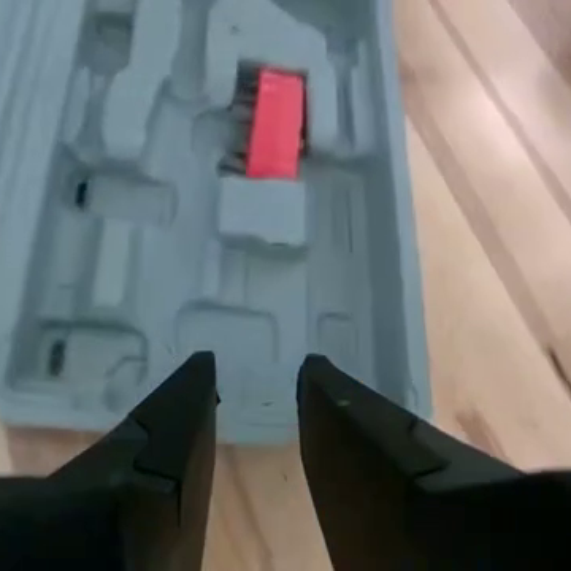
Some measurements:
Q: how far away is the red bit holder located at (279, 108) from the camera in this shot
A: Close to 18.2 centimetres.
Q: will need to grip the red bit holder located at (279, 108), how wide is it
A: That'd be about 1.7 centimetres.
